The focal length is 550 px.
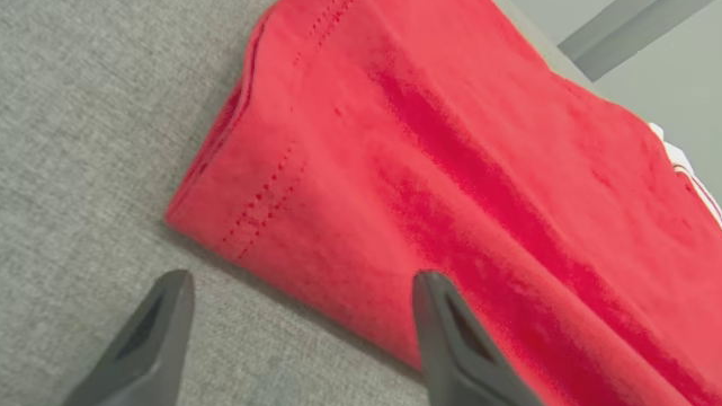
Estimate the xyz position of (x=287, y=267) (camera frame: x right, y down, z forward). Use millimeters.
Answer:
(-17, 15, 128)

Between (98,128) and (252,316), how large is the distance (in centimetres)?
5.6

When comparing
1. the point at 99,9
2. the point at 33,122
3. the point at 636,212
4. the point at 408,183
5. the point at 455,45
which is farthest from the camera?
the point at 636,212

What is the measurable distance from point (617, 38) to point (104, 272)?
734 mm

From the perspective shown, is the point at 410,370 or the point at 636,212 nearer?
the point at 410,370

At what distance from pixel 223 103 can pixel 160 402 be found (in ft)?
0.299

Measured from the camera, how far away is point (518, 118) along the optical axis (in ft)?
0.831

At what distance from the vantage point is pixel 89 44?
0.424ft

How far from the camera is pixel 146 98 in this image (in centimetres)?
13.2

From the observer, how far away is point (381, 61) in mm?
179

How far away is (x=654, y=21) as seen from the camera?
0.696 metres

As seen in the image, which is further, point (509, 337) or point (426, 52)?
point (426, 52)

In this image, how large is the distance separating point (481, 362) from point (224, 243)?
0.064 m

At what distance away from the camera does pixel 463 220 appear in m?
0.171

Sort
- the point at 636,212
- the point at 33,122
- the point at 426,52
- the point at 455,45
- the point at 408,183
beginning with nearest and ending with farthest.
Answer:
the point at 33,122
the point at 408,183
the point at 426,52
the point at 455,45
the point at 636,212

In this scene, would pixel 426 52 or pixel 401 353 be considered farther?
pixel 426 52

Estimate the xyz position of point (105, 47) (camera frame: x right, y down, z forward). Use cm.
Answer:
(-6.3, -3.9, 13.2)

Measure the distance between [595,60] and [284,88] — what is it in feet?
2.232

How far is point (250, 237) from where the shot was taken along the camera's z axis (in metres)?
0.124

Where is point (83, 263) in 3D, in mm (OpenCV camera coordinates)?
(-56, 12, 104)

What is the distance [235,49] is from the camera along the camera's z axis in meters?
0.162

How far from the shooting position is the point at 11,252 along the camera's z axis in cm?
9.6

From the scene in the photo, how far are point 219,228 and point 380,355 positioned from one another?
0.178ft
